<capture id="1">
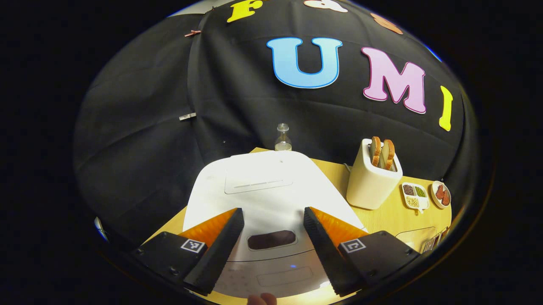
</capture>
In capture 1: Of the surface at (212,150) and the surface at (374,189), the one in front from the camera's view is the surface at (374,189).
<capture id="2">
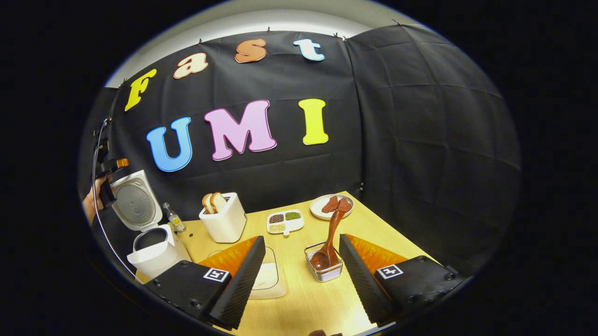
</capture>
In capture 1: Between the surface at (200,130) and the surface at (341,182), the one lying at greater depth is the surface at (200,130).
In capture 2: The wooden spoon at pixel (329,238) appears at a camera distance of 12.9 inches.
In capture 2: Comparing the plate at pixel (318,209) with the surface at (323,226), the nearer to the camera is the surface at (323,226).
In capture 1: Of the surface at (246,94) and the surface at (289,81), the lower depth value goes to the surface at (289,81).
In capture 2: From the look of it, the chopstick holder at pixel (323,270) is 10.1 inches from the camera.
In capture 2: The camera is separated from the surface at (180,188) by 26.7 inches.
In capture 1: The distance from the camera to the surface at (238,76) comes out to 21.4 inches.
